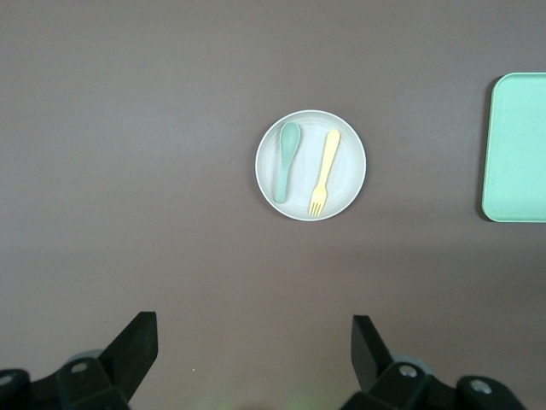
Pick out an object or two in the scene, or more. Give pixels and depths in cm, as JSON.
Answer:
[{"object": "rectangular light green tray", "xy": [517, 147], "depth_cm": 59.7}, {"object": "grey-green spoon", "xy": [286, 161], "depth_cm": 61.4}, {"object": "small off-white plate", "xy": [310, 165], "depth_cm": 62.3}]

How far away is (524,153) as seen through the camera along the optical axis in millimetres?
596

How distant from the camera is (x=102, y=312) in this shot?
677mm

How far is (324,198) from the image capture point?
62.1cm

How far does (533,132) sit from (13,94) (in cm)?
97.2

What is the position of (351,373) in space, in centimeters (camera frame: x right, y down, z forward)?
(15.4, 33.7, 67.2)

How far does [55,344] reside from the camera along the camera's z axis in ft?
2.265

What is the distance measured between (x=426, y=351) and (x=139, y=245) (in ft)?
2.014

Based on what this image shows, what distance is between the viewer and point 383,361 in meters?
0.115

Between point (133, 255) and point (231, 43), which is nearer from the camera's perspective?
point (231, 43)

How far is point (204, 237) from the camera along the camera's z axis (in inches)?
25.56

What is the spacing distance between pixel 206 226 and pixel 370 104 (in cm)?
38.6

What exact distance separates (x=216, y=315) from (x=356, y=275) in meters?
0.292

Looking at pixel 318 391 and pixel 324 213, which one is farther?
pixel 318 391

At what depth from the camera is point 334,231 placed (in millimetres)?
638

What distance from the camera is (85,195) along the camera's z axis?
647mm

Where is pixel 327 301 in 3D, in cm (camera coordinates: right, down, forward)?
(10.2, 18.3, 65.6)
